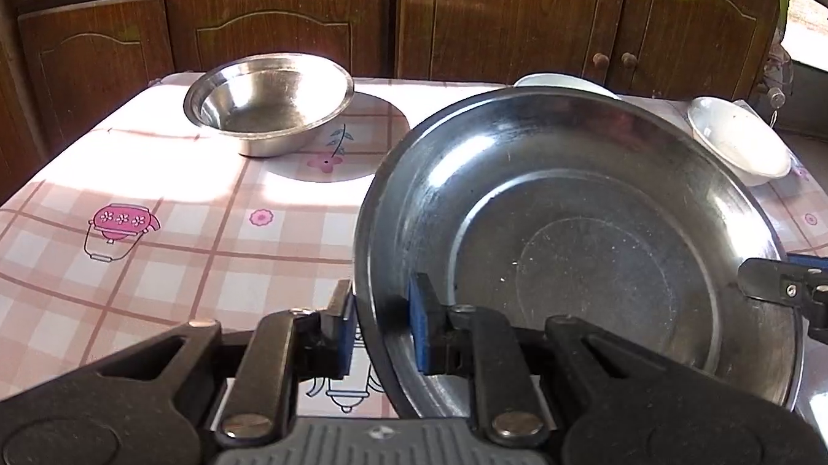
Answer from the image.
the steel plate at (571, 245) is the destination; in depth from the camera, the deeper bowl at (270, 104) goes closer
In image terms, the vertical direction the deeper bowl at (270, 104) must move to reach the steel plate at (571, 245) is down.
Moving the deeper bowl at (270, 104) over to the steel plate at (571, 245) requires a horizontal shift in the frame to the right.
